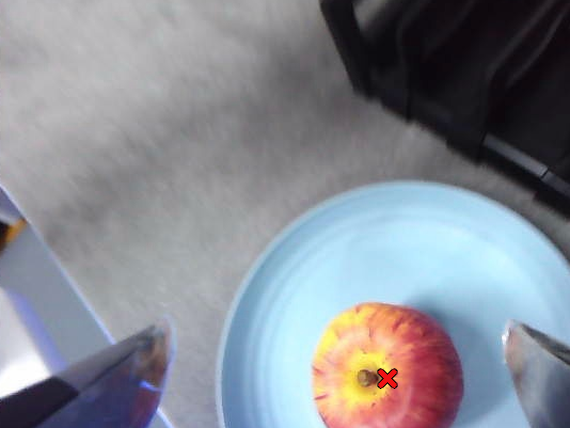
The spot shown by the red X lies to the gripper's right.
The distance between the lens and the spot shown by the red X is 0.201 m.
